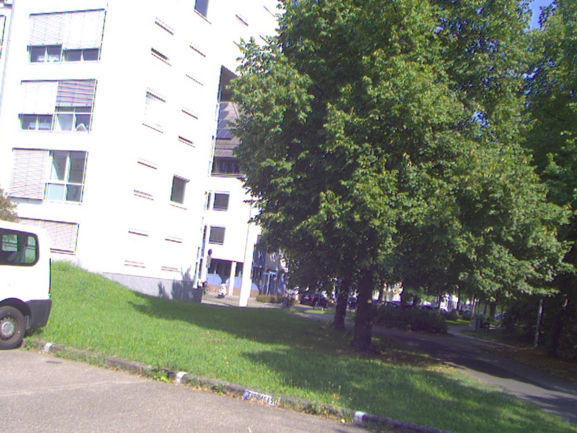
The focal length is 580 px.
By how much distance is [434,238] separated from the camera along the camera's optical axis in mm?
11045

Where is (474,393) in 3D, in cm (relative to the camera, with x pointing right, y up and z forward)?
(318, -292, 993)

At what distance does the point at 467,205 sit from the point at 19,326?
27.7ft

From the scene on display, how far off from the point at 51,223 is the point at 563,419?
2278cm

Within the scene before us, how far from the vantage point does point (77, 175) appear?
28.2 m

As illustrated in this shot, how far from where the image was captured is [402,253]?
38.8ft

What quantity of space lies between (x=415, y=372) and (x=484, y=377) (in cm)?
251

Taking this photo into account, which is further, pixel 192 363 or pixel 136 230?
pixel 136 230

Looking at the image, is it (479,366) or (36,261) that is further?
(479,366)

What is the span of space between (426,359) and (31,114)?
69.1 ft

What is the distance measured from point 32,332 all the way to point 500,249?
9552 mm

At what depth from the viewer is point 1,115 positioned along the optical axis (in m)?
27.8

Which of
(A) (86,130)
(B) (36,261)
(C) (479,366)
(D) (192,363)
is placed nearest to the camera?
(D) (192,363)

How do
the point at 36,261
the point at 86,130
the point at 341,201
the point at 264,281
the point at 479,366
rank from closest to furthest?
1. the point at 36,261
2. the point at 341,201
3. the point at 479,366
4. the point at 86,130
5. the point at 264,281

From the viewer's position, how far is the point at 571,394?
39.9ft

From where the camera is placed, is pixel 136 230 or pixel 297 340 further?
pixel 136 230

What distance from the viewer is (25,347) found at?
915 centimetres

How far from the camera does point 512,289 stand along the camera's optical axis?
12936 millimetres

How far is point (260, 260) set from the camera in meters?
57.1

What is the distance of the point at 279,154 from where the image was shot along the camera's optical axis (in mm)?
13141

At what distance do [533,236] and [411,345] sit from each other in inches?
398

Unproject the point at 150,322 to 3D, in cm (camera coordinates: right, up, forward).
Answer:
(-358, -264, 1476)

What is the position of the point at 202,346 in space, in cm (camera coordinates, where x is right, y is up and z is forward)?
(-171, -250, 1139)
